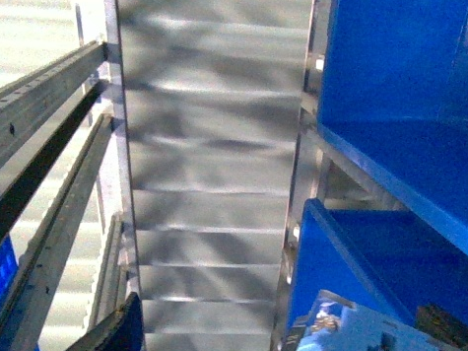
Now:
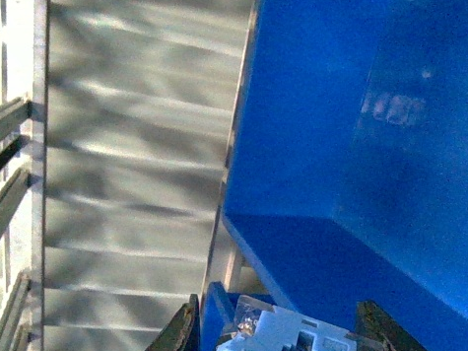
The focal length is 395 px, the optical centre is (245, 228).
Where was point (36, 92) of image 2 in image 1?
[110, 31]
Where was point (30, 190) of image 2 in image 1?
[114, 134]
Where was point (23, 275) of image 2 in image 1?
[116, 217]
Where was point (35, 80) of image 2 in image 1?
[108, 19]
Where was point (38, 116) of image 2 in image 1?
[114, 58]
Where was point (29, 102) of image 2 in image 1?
[104, 43]
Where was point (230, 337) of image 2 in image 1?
on the gripper
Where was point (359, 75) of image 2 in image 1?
out of view
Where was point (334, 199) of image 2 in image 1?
[441, 98]
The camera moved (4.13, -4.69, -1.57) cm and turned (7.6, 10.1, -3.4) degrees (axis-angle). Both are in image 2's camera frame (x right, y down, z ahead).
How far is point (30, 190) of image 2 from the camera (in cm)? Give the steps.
In image 1: (114, 134)
Lens distortion: small
With the camera's turn undone = (114, 134) rotated by (-7.6, -10.1, 3.4) degrees = (40, 173)
Parallax in y = 173 - 190 = -17 px
Pixels from centre = 173 - 228 = -55 px
Depth = (focal length * move down - pixels from centre * move ahead) / parallax = (395 * (-4.69) - (-55) * (-1.57)) / (-17) = (-1852.55 - 86.35) / (-17) = -1938.9 / (-17) = 114.1 cm
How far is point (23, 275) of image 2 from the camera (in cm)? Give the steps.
In image 1: (116, 217)
Lens distortion: small
With the camera's turn undone = (116, 217) rotated by (-7.6, -10.1, 3.4) degrees = (32, 260)
Parallax in y = 260 - 275 = -15 px
Pixels from centre = 260 - 228 = 32 px
Depth = (focal length * move down - pixels from centre * move ahead) / parallax = (395 * (-4.69) - 32 * (-1.57)) / (-15) = (-1852.55 - (-50.24)) / (-15) = -1802.31 / (-15) = 120.2 cm
